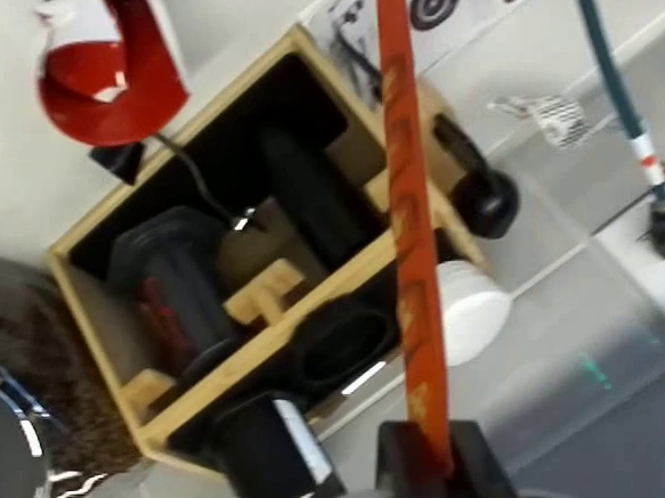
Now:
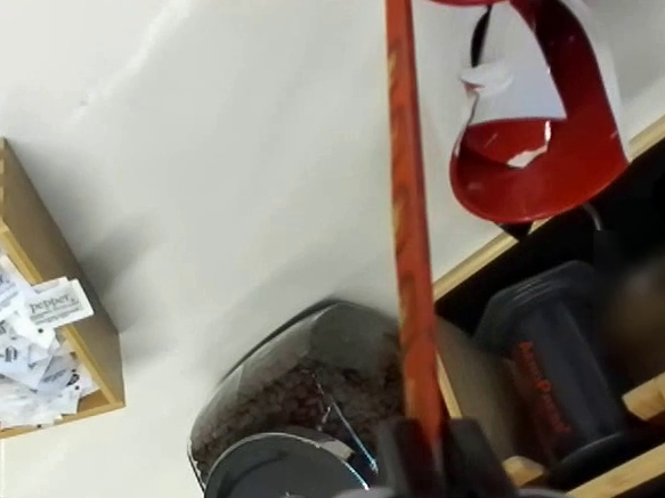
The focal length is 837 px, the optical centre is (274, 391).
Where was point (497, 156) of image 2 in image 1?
[83, 90]
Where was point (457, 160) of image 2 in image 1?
[43, 83]
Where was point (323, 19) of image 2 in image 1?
out of view
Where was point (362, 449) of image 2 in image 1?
[5, 376]
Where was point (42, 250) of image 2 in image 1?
out of view
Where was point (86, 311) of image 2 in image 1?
out of view
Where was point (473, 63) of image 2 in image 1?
out of view
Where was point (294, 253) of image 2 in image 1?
out of view
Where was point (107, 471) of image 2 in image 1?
out of view
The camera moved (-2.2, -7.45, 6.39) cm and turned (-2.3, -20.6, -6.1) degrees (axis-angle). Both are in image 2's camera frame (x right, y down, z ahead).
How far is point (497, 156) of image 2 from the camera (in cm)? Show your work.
Same point in image 1: (83, 90)
Lens distortion: small
With the camera's turn undone = (83, 90) rotated by (2.3, 20.6, 6.1) degrees = (422, 52)
Disparity in y = 52 − 156 = -104 px
Pixels from centre = 52 − 391 = -339 px
Depth = (focal length × move down − pixels from centre × move ahead) / disparity = (837 × (-7.45) − (-339) × 6.39) / (-104) = (-6235.65 − (-2166.21)) / (-104) = -4069.44 / (-104) = 39.1 cm
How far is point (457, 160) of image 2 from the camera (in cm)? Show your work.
Same point in image 1: (43, 83)
Lens distortion: small
With the camera's turn undone = (43, 83) rotated by (2.3, 20.6, 6.1) degrees = (383, 46)
Disparity in y = 46 − 160 = -114 px
Pixels from centre = 46 − 391 = -345 px
Depth = (focal length × move down − pixels from centre × move ahead) / disparity = (837 × (-7.45) − (-345) × 6.39) / (-114) = (-6235.65 − (-2204.55)) / (-114) = -4031.1 / (-114) = 35.4 cm
